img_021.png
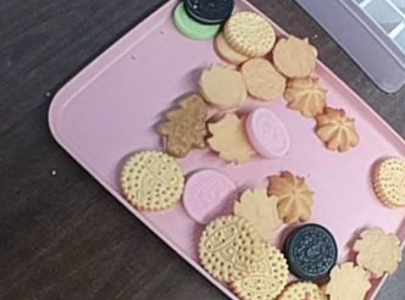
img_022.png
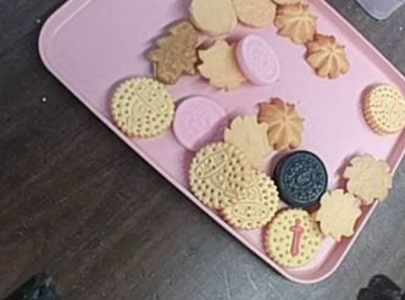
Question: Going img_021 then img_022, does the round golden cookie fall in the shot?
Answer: No

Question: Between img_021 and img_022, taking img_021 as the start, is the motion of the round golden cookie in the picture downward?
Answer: No

